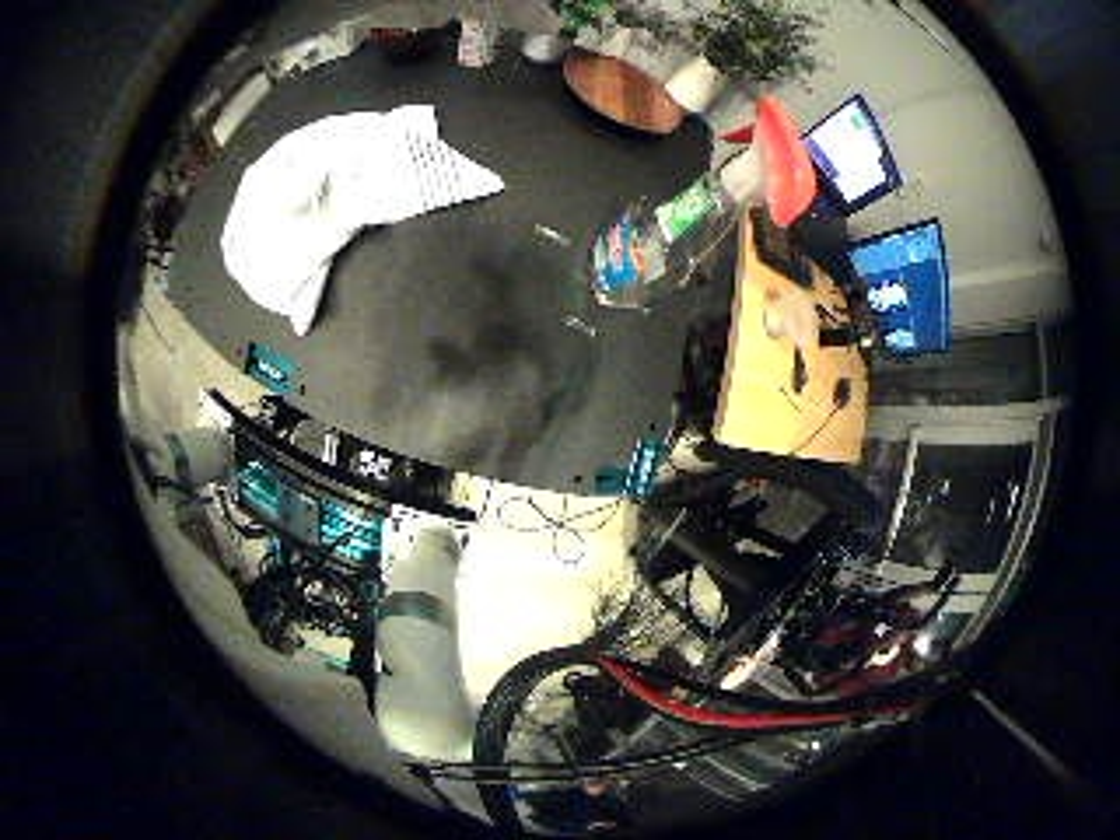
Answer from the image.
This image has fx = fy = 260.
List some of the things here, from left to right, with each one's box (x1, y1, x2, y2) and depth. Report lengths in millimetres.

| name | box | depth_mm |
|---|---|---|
| clear plastic bottle | [592, 154, 756, 308] | 234 |
| wooden desk | [714, 217, 868, 462] | 501 |

